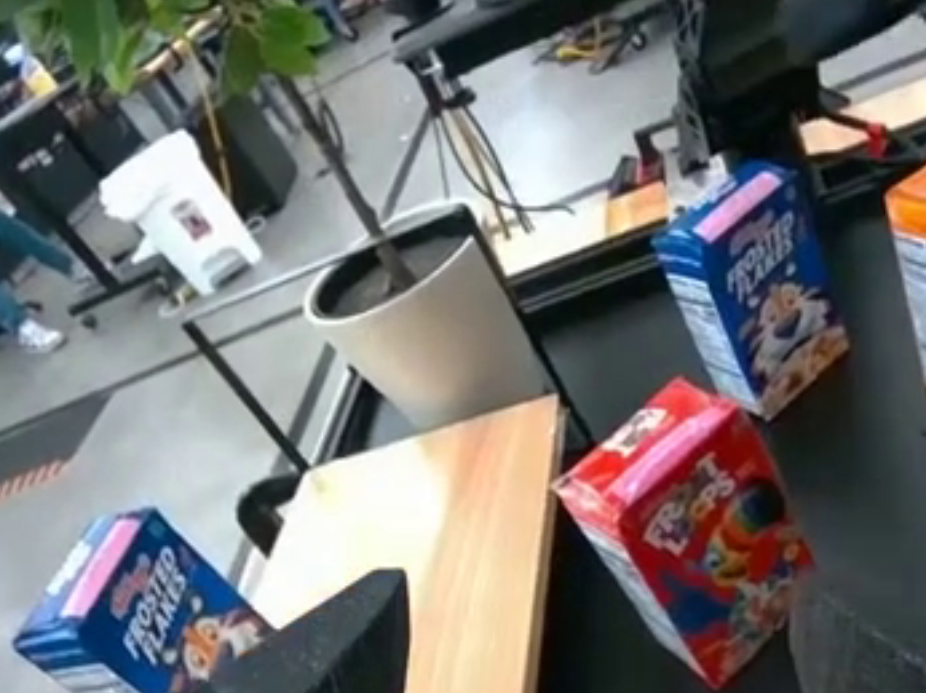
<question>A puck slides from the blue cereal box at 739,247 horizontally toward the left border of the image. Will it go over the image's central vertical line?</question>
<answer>yes</answer>
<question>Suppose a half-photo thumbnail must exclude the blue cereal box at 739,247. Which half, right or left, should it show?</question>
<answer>left</answer>
